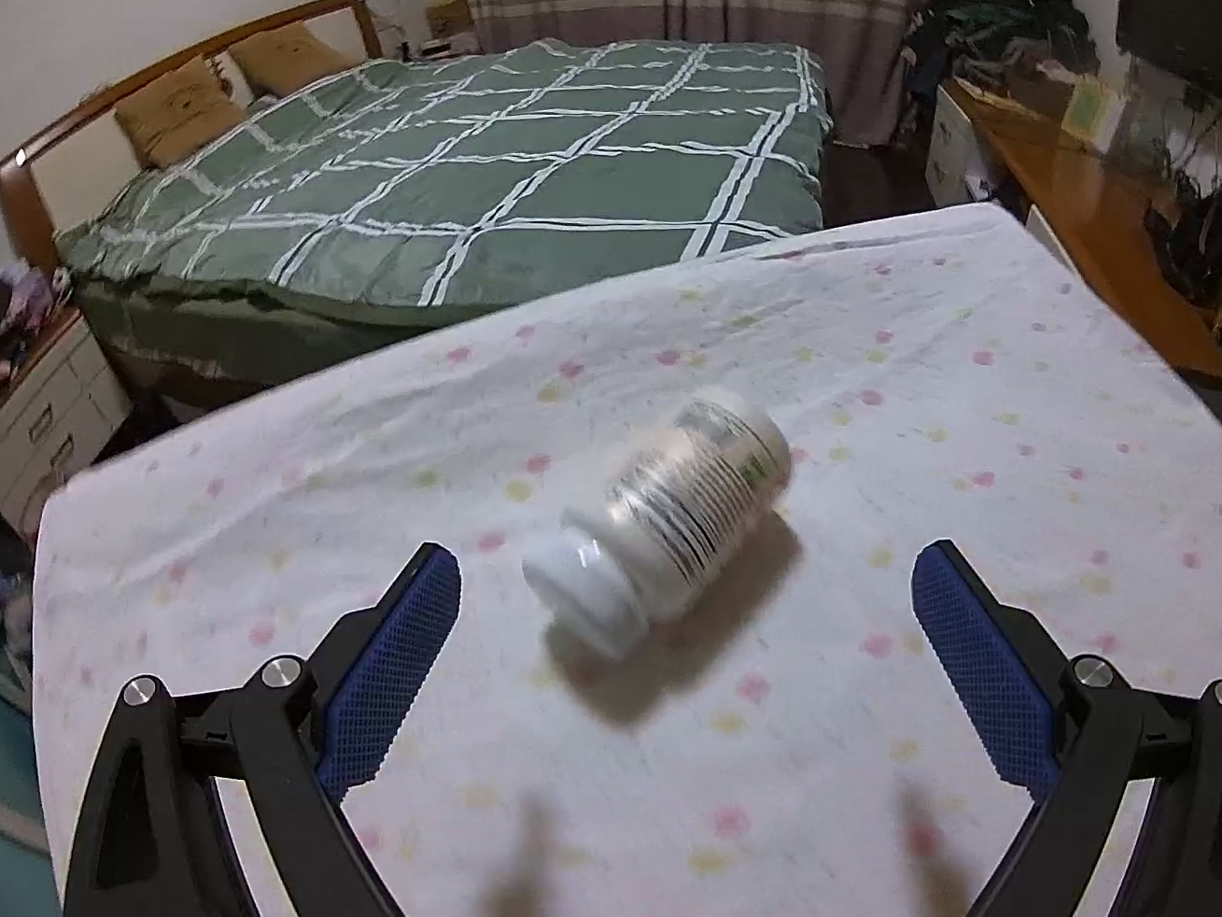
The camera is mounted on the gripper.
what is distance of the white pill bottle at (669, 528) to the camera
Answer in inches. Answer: Roughly 6.0 inches.
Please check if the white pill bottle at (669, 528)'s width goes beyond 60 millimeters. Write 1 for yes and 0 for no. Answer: 0
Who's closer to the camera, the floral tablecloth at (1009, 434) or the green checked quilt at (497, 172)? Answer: The floral tablecloth.
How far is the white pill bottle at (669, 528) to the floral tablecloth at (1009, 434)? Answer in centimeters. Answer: Roughly 16.7 centimeters.
